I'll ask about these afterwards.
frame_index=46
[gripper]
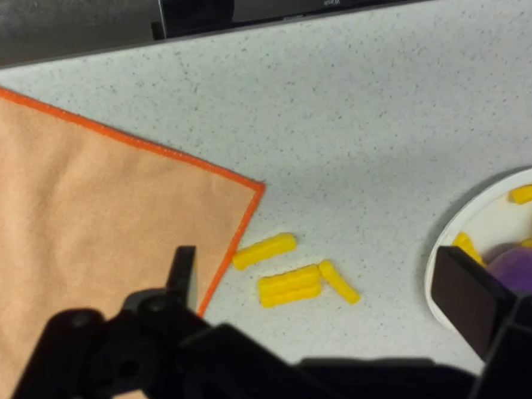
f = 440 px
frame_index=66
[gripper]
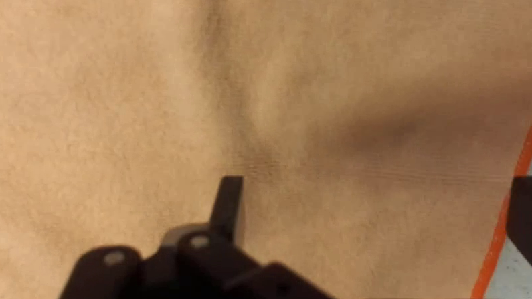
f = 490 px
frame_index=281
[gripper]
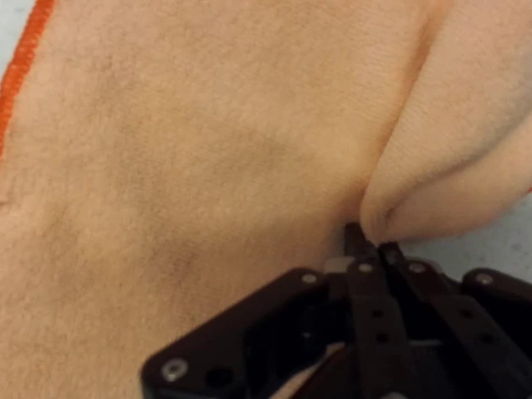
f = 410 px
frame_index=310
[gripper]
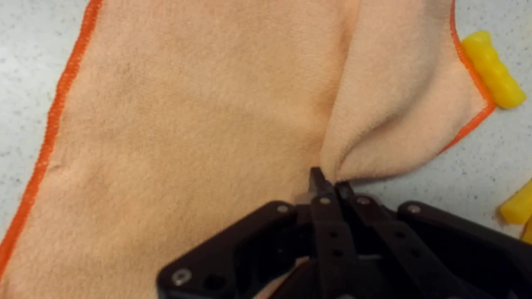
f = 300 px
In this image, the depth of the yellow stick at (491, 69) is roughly 0.18 metres.
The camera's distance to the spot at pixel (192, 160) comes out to 0.16 metres.
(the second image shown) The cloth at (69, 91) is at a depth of 0.20 metres.
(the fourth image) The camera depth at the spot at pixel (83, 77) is 0.15 metres.
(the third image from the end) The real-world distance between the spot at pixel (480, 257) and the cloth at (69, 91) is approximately 0.21 metres.
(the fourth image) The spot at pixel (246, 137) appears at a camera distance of 0.17 metres.
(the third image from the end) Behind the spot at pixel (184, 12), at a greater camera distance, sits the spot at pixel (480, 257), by 0.06 metres.
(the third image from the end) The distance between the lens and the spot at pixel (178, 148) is 0.22 metres.
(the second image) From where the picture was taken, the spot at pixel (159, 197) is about 0.23 metres away.
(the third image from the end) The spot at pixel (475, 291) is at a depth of 0.26 metres.
